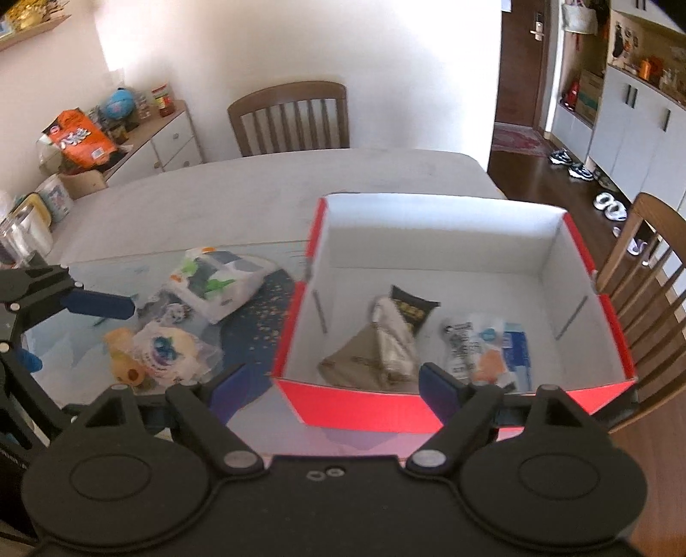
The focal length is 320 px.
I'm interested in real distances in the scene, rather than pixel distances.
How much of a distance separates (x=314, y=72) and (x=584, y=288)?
1.176 meters

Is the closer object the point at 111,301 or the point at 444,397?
the point at 444,397

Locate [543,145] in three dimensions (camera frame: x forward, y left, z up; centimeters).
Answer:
(216.1, -182.7, 128.7)

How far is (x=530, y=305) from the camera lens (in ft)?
1.092

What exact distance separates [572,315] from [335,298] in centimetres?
26.8

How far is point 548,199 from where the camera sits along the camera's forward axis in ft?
5.585

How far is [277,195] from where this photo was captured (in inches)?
21.08

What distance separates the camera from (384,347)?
26.2cm

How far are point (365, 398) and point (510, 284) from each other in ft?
0.872

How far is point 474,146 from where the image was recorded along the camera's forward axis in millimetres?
1179

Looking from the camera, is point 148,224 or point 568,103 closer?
point 148,224

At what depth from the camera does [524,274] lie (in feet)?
1.181

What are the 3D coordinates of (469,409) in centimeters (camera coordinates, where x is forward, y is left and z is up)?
(7.6, -3.6, -3.2)

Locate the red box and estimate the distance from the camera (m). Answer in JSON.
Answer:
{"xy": [365, 411], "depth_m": 0.219}

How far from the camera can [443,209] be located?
31.6 cm

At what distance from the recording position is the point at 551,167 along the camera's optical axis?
1.953 metres

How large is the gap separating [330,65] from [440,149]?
0.576 m

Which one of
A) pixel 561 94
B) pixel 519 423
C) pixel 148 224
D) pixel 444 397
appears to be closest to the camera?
pixel 519 423
